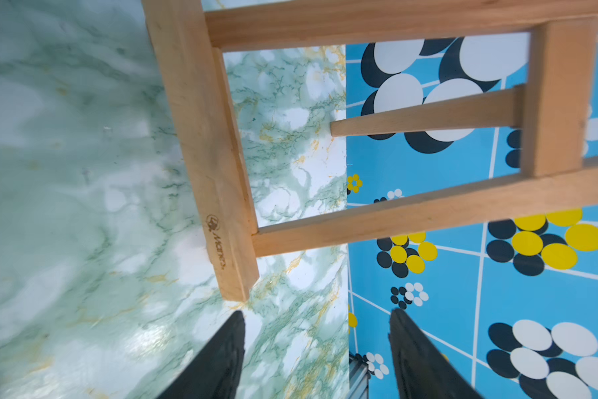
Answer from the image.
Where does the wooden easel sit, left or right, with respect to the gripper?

Right

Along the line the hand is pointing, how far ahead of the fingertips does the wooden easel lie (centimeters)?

4 centimeters

